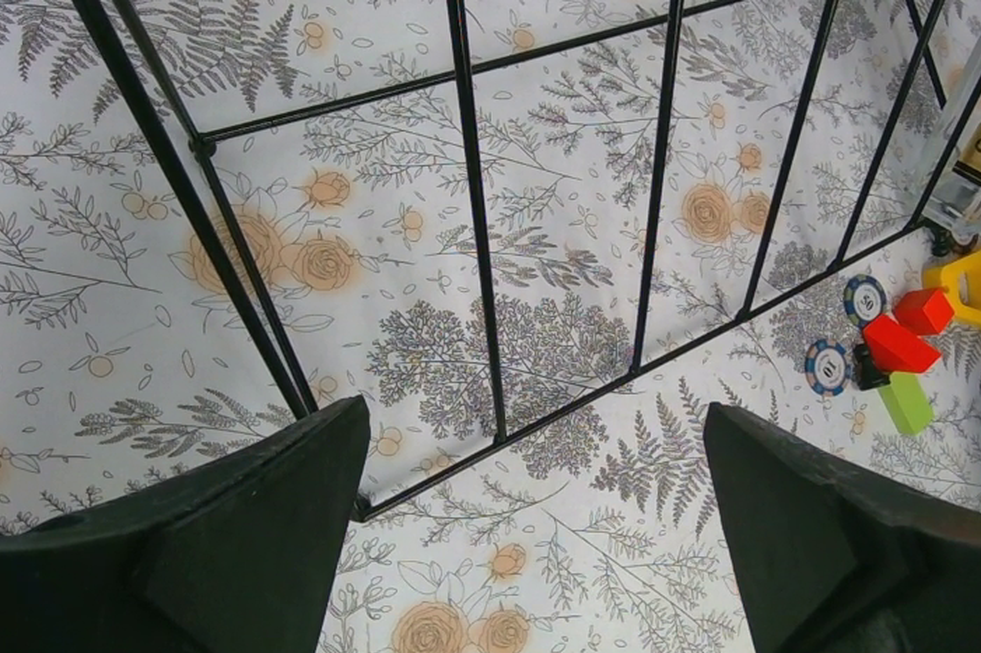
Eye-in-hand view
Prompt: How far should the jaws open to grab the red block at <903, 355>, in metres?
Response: Roughly 0.03 metres.

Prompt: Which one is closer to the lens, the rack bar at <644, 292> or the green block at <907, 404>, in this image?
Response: The rack bar.

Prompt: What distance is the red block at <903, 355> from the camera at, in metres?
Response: Roughly 0.42 metres.

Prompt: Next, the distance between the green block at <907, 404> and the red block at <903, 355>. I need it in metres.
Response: Roughly 0.04 metres.

